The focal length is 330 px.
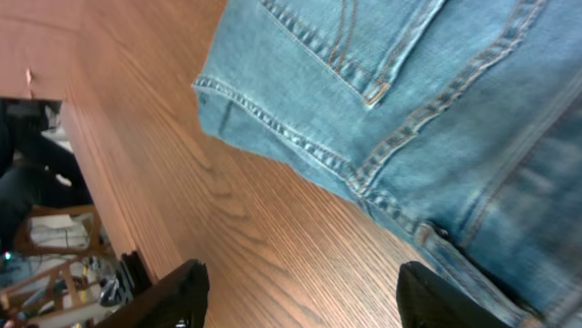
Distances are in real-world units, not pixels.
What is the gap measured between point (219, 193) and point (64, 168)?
2186 millimetres

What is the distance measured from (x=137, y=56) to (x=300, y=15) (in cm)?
28.9

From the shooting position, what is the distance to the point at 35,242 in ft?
7.82

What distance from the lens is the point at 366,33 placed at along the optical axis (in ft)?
0.73

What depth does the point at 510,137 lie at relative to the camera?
171mm

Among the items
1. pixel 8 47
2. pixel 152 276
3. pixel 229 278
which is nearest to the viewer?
pixel 229 278

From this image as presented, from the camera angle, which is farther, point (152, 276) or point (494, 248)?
point (152, 276)

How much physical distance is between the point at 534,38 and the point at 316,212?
0.17m

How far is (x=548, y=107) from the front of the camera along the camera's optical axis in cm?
16.0

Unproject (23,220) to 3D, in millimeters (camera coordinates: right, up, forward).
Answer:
(-1513, -322, 1908)

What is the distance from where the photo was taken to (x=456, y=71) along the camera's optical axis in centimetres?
18.8

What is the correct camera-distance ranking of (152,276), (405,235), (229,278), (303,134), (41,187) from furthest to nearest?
(41,187) → (152,276) → (229,278) → (303,134) → (405,235)

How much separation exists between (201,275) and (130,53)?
18.09 inches

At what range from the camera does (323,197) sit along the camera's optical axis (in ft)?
0.82

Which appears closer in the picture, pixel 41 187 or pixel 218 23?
pixel 218 23

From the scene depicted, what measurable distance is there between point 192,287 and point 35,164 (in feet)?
7.95

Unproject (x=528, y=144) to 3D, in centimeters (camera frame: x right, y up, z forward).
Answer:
(12.3, 1.0, 16.5)

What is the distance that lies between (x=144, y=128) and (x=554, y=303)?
17.32 inches

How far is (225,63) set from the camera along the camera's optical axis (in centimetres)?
31.6

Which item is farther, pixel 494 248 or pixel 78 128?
pixel 78 128

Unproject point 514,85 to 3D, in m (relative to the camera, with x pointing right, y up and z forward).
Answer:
(0.119, 0.042, 0.169)

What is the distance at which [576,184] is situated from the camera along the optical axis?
154 millimetres

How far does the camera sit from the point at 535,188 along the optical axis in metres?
0.16
